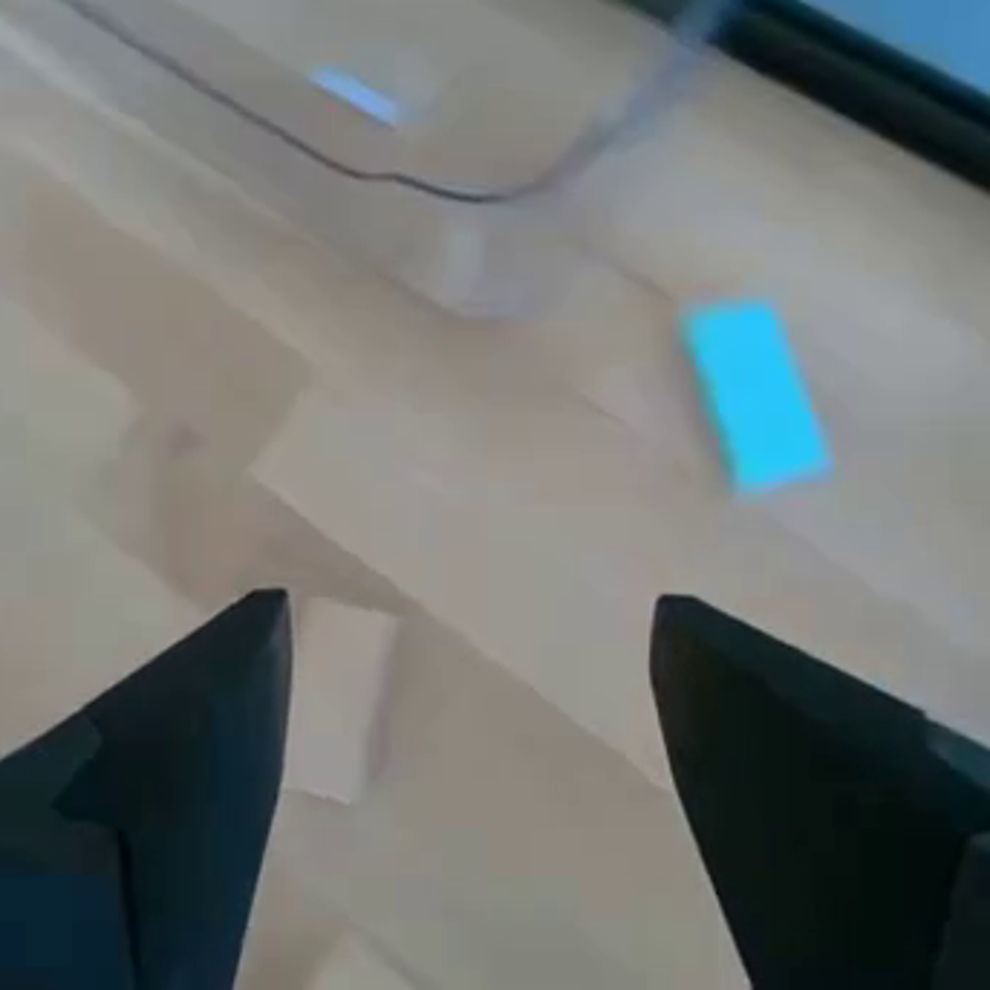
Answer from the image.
L/R of the bright blue block at column 777, row 454 w.r.t. gripper: right
fingertip-to-tan block at column 342, row 633 displacement: 2.7 cm to the left, 11.1 cm down, 18.8 cm forward
depth to the bright blue block at column 777, row 454: 32.0 cm
